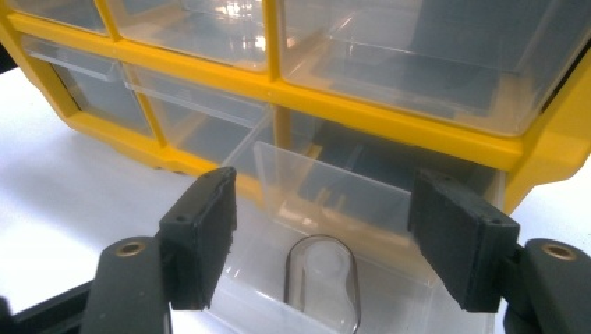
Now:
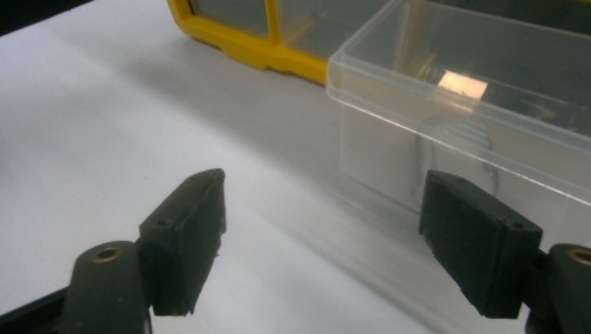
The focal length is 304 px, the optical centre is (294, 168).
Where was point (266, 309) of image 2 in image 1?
out of view
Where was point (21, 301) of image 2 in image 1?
out of view
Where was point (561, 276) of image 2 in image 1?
on the gripper
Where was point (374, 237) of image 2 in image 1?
out of view
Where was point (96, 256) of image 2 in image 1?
on the gripper
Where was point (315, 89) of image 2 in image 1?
hidden
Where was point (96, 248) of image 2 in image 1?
on the gripper
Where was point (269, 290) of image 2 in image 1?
out of view
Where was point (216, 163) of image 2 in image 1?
hidden
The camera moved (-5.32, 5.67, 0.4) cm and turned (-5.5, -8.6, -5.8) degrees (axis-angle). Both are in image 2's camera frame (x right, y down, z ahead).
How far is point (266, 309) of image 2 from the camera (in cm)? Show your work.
Same point in image 1: out of view, so can't triangulate
Depth by eye ≈ 16.0 cm
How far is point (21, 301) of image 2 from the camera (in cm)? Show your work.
Same point in image 1: out of view, so can't triangulate
Depth by eye ≈ 17.1 cm
